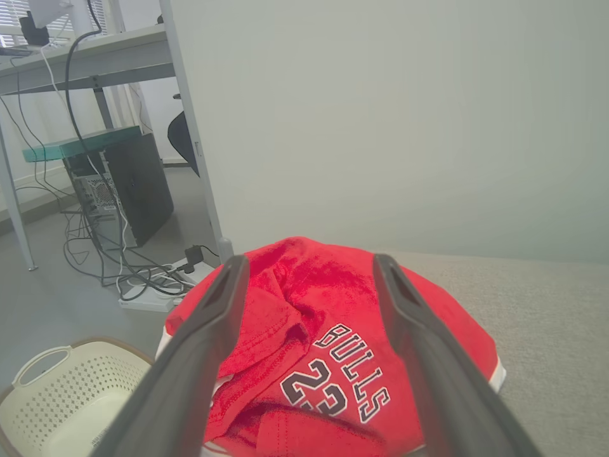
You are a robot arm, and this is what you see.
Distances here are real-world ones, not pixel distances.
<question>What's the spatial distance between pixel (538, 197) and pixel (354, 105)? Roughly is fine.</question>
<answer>about 41 centimeters</answer>
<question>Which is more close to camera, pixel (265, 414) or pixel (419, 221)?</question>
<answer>pixel (265, 414)</answer>
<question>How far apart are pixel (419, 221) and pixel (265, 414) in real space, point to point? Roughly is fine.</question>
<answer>about 57 centimeters</answer>
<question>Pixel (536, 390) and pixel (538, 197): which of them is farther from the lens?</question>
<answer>pixel (538, 197)</answer>
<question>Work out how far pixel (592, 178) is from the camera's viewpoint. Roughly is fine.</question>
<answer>about 55 centimeters</answer>
